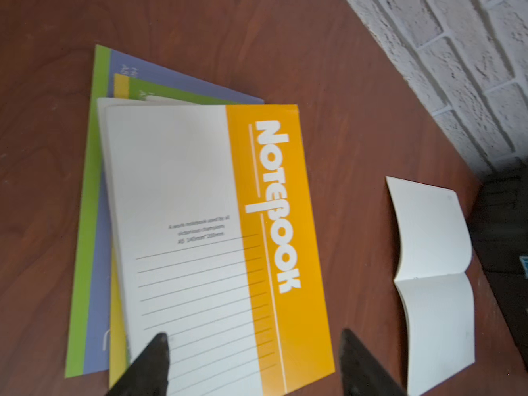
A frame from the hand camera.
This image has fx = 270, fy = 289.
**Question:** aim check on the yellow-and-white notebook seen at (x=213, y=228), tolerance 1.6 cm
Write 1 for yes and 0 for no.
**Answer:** 0

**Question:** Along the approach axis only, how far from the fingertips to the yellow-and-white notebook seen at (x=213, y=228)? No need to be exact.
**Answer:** 10 cm

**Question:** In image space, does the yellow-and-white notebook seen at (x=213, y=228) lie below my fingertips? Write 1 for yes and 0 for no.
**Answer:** 0

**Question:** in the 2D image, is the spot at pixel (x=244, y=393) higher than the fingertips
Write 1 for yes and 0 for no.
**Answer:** 0

